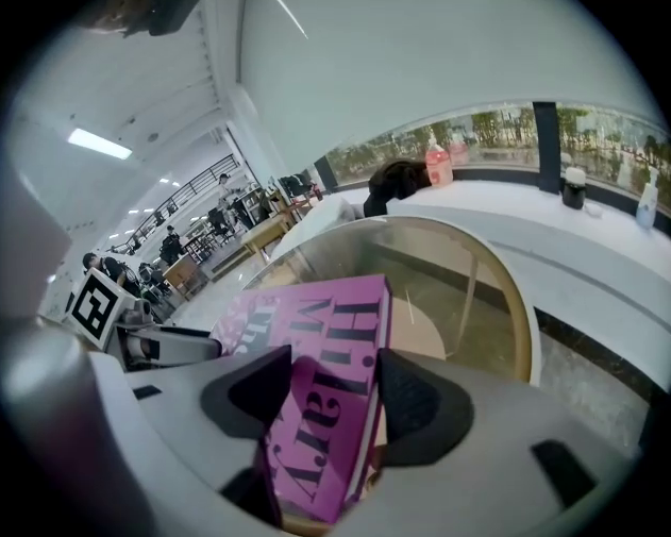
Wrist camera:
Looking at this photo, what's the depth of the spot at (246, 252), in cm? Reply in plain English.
The depth of the spot at (246, 252) is 287.7 cm.

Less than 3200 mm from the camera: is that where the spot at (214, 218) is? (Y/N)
N.

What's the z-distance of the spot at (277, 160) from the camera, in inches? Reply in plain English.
The camera is separated from the spot at (277, 160) by 80.3 in.

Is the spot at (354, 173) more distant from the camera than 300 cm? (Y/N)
N.

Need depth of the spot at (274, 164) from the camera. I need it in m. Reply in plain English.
The spot at (274, 164) sits 2.061 m from the camera.

